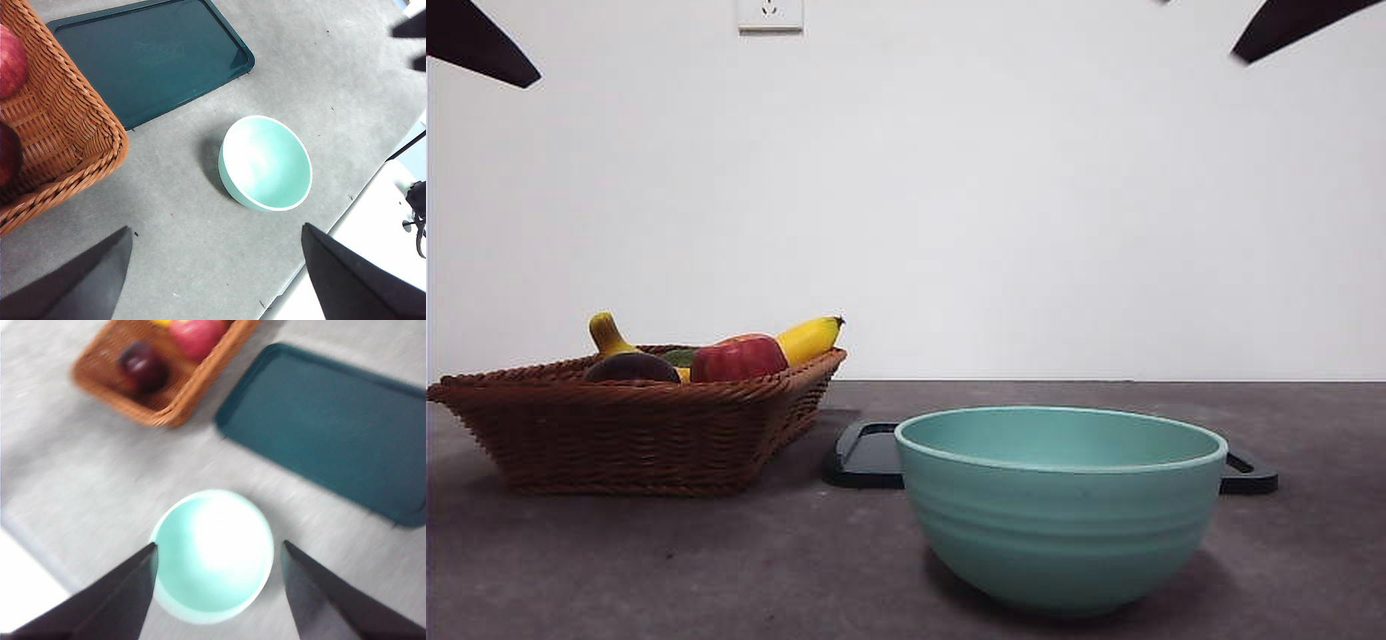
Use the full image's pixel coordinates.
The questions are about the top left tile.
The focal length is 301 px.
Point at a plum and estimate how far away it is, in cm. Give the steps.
Position in the image: (7, 153)
Opposite edges: (11, 128), (11, 181)
Apparent size = 181 - 128 = 53 px
Physical size ~ 4.6 cm
Distance = focal length * physical size / apparent size = 301 * 4.6 / 53 = 26.1 cm
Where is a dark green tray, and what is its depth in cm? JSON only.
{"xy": [153, 56], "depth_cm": 41.0}
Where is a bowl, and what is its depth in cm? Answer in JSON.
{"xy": [267, 163], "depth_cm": 42.3}
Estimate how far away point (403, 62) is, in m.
0.698
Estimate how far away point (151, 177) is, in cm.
34.5
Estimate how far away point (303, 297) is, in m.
0.364
